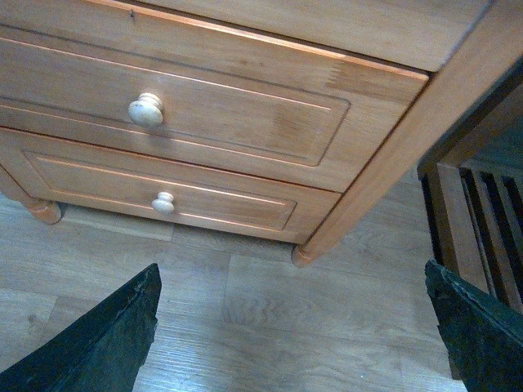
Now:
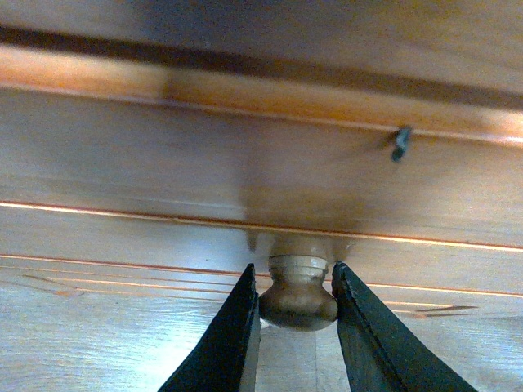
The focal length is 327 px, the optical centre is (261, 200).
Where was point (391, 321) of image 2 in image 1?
on the gripper
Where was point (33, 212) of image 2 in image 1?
[51, 54]
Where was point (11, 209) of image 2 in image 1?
[44, 52]
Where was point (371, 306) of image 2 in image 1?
on the gripper
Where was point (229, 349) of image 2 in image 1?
on the gripper
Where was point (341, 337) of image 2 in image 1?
on the gripper
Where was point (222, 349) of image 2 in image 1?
on the gripper
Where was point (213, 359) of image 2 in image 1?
on the gripper
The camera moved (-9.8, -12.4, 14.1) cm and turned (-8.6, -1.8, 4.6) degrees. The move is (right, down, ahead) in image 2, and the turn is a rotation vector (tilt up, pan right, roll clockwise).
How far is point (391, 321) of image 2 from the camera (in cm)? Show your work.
In image 1: it moves with the camera, so can't triangulate
Depth by eye ≈ 7.3 cm
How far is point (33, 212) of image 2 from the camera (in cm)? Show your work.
In image 1: (51, 54)
Lens distortion: small
With the camera's turn undone = (51, 54) rotated by (8.6, 1.8, -4.6) degrees = (36, 13)
Shift in y = 13 - 212 = -199 px
Pixels from centre = 13 - 200 = -187 px
Depth = (focal length · move down - pixels from centre · move ahead) / shift = (327 · (-12.4) - (-187) · 14.1) / (-199) = (-4054.8 - (-2636.7)) / (-199) = -1418.1 / (-199) = 7.1 cm
